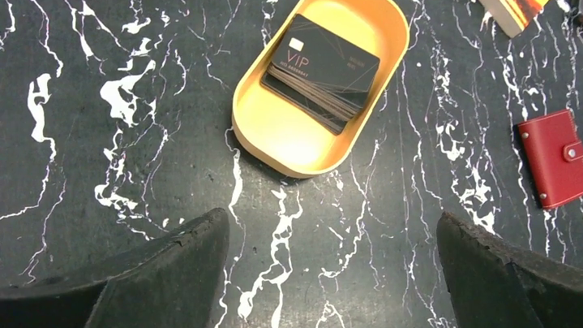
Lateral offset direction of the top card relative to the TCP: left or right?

left

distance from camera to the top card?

about 11.9 inches

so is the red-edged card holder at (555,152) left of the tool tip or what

no

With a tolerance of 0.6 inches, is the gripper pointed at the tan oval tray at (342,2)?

no

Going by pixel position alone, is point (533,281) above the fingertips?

no

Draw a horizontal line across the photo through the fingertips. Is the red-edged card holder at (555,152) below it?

no

